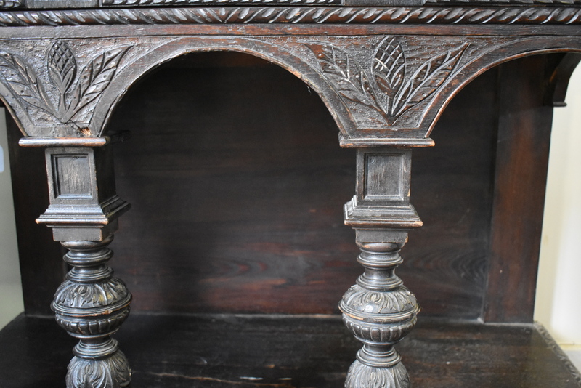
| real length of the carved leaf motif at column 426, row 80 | 12.2 cm. |
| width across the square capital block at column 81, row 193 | 8.5 cm. |
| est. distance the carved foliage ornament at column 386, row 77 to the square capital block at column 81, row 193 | 41.4 cm. |
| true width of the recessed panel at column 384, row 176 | 4.7 cm. |
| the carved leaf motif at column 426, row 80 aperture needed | 3.4 cm. |
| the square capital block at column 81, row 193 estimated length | 12.0 cm. |
